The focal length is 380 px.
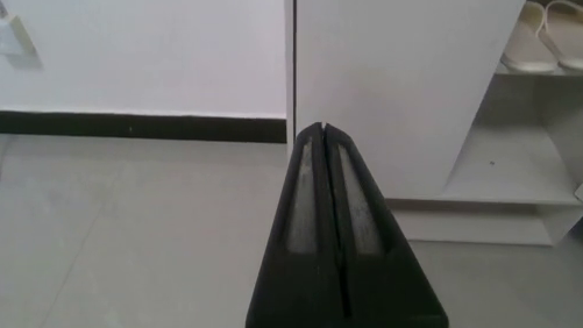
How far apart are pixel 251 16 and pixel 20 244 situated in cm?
52.0

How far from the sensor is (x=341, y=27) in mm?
345

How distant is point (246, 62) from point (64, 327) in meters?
0.47

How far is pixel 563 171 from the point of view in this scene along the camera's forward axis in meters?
0.53

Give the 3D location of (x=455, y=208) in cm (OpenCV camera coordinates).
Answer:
(26.6, 7.3, 62.1)

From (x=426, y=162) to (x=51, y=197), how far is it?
24.58 inches

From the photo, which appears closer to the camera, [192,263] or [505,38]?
[505,38]

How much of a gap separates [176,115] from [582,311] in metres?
0.72

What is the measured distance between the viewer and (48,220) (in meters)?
0.64

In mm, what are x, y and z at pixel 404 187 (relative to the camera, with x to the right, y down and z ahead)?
(149, 31, 508)

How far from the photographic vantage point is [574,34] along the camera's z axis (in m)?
0.47

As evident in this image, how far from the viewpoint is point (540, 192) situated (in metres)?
0.51

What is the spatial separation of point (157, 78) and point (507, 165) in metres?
0.58

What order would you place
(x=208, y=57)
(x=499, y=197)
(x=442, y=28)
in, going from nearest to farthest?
(x=442, y=28), (x=499, y=197), (x=208, y=57)

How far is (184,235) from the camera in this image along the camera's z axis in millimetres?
617

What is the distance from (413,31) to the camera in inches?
13.63

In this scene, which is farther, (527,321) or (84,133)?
(84,133)

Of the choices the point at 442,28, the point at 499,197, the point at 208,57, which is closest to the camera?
the point at 442,28

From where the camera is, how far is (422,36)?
1.147ft

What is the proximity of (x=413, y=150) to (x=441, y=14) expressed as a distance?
17.0cm

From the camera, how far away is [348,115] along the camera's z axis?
421 millimetres

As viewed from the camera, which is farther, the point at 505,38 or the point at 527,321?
the point at 527,321

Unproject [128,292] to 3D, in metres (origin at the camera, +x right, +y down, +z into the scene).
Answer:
(-0.241, 0.189, 0.559)
